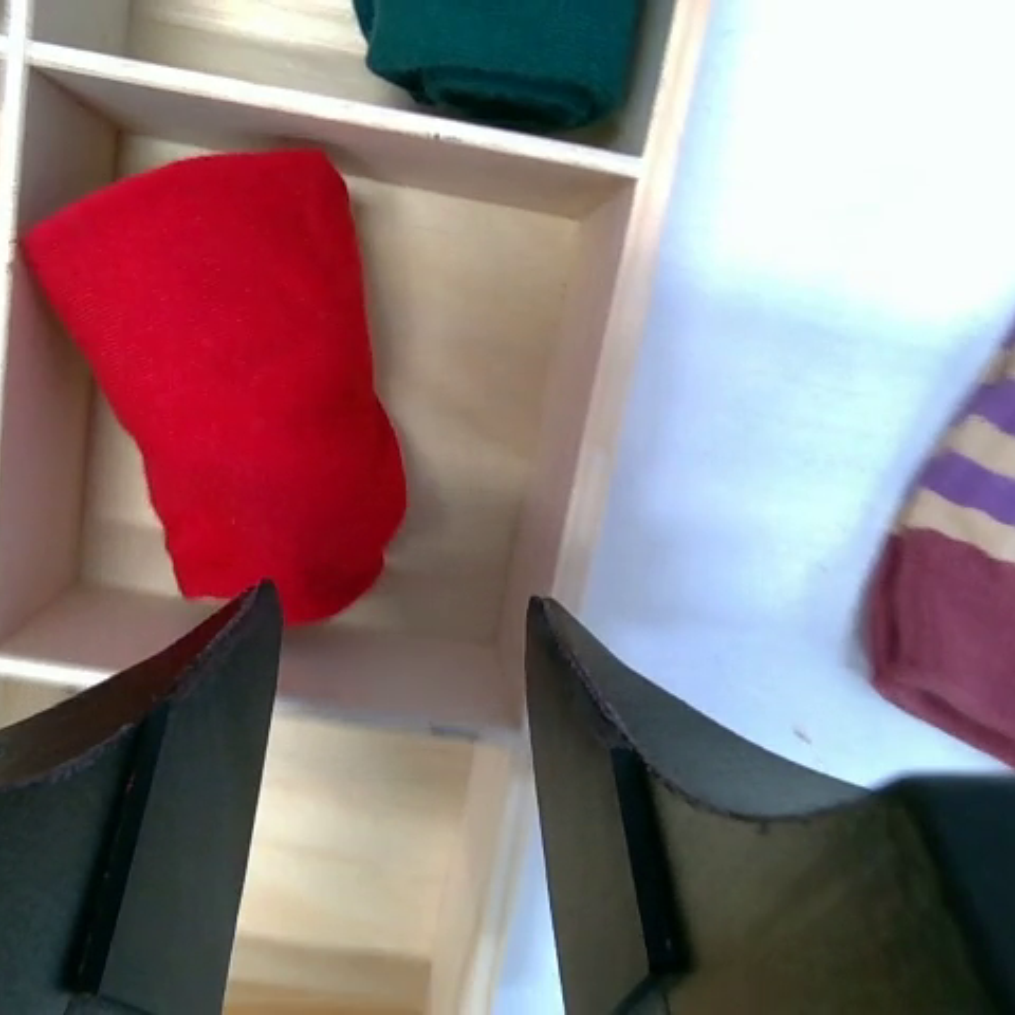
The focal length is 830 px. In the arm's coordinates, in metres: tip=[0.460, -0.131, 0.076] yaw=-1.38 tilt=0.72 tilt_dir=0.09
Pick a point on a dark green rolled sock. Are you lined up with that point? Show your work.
Dark green rolled sock: pixel (504, 51)
Going straight down, the gripper lands at: (395, 548)
Gap right in the picture ≈ 0.016 m
Gap up in the picture ≈ 0.096 m
Picture right, in the arm's axes = (cos(yaw), sin(yaw)) = (cos(-1.38), sin(-1.38)) = (0.190, -0.982)
Picture up, in the arm's axes = (-sin(yaw), cos(yaw)) = (0.982, 0.190)
Move = gap right · picture right + gap up · picture up = 0.016 · (0.190, -0.982) + 0.096 · (0.982, 0.190) = (0.097, 0.003) m
New position = tip + move = (0.460, -0.131) + (0.097, 0.003) = (0.557, -0.128) m
Length of the move = √(0.097² + 0.003²) = 0.097 m
Lined up (within 0.02 m)? 0.097 ≥ 0.02, so no
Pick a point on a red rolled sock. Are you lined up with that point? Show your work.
Red rolled sock: pixel (231, 381)
Going straight down, the gripper lands at: (395, 548)
Gap right in the picture ≈ -0.032 m
Gap up in the picture ≈ 0.041 m
Picture right, in the arm's axes = (cos(yaw), sin(yaw)) = (cos(-1.38), sin(-1.38)) = (0.190, -0.982)
Picture up, in the arm's axes = (-sin(yaw), cos(yaw)) = (0.982, 0.190)
Move = gap right · picture right + gap up · picture up = -0.032 · (0.190, -0.982) + 0.041 · (0.982, 0.190) = (0.034, 0.039) m
New position = tip + move = (0.460, -0.131) + (0.034, 0.039) = (0.494, -0.092) m
Length of the move = √(0.034² + 0.039²) = 0.052 m
Lined up (within 0.02 m)? 0.052 ≥ 0.02, so no
